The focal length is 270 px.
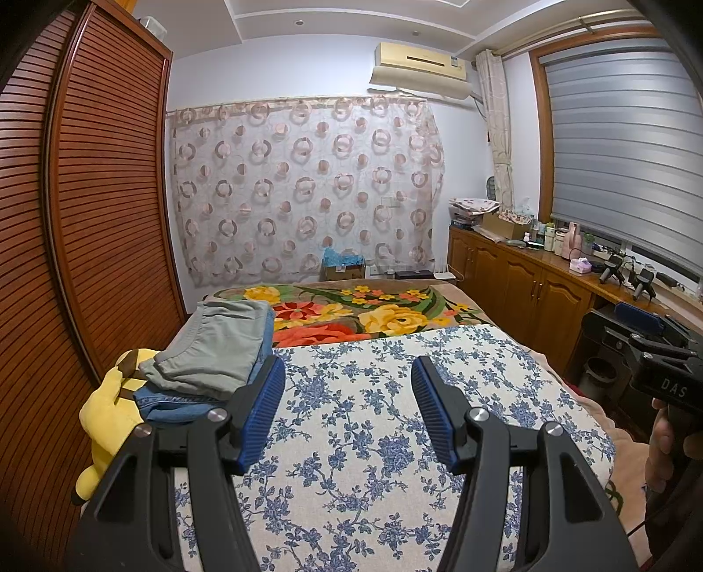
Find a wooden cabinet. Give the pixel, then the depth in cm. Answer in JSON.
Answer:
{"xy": [527, 291], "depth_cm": 140.0}

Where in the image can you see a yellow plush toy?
(108, 409)

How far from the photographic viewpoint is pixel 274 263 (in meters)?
2.133

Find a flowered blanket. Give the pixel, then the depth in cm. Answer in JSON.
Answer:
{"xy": [374, 313], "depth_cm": 124.4}

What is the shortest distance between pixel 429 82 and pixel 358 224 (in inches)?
53.71

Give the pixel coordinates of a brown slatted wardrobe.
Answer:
(88, 220)

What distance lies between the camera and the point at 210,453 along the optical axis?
2.25 inches

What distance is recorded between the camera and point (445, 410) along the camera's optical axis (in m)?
0.080

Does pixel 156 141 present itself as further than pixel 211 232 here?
No

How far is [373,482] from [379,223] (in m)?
2.055

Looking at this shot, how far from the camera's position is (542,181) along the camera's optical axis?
4.905ft

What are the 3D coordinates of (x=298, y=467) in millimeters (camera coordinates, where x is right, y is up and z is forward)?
(-65, -223, 288)

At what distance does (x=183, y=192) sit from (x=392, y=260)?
183.7cm

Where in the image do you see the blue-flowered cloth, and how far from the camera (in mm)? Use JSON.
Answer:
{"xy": [374, 440], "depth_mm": 330}

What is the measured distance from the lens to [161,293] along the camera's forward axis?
99.6 centimetres

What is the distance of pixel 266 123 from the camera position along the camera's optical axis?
1.709 m

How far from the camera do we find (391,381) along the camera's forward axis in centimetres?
44.3

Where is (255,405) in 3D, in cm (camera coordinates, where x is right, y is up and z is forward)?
(-3.2, -3.8, 8.2)

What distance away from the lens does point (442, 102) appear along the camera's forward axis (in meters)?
1.837

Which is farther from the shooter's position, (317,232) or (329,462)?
(317,232)

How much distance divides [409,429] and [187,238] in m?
2.206

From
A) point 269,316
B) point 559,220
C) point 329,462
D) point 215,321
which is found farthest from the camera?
point 559,220
